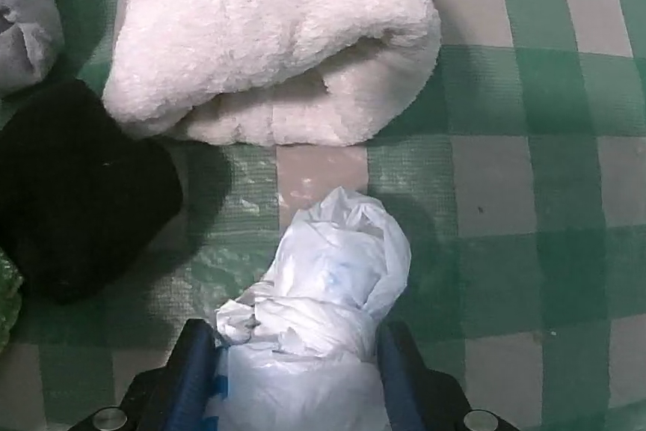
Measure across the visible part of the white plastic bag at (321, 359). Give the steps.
Physical size ≈ 3.5 cm
Endpoints: (229, 343), (377, 370)
Apparent size = √((377 − 229)² + (370 − 343)²) = 150 px
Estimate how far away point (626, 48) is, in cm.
14.4
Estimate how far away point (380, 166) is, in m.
0.149
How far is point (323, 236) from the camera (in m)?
0.114
